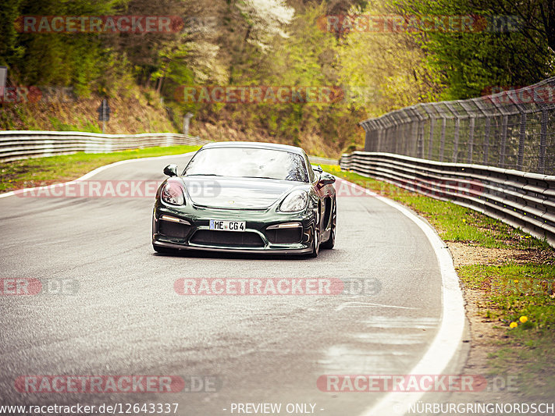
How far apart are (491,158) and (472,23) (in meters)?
15.1

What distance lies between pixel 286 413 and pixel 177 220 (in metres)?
10.0

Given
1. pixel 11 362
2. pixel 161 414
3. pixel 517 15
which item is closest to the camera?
pixel 161 414

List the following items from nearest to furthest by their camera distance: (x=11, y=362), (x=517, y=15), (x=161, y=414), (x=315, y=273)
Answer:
(x=161, y=414)
(x=11, y=362)
(x=315, y=273)
(x=517, y=15)

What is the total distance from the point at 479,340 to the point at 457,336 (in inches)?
10.2

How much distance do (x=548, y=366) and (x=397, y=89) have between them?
69.6 m

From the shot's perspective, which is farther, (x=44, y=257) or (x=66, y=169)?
(x=66, y=169)

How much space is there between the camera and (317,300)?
43.7 feet

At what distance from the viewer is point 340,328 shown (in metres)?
11.3

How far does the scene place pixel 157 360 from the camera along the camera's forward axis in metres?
9.26

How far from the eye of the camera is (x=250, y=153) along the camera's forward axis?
66.7 feet

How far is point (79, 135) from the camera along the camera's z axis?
74.8 metres

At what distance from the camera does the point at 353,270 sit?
16.6m

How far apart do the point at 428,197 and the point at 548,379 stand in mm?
31187

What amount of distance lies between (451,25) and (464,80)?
5422mm

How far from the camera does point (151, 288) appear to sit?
13.9 metres

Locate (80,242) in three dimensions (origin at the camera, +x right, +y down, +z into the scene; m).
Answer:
(-2.53, 0.44, 20.12)

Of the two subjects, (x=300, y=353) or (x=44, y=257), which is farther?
(x=44, y=257)

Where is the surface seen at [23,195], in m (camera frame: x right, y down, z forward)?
(-5.61, -0.28, 34.61)

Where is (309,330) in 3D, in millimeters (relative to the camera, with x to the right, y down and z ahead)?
(227, 868, 11087)

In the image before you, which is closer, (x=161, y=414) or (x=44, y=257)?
(x=161, y=414)

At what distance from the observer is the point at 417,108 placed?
161 feet

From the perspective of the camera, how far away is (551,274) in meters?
16.1
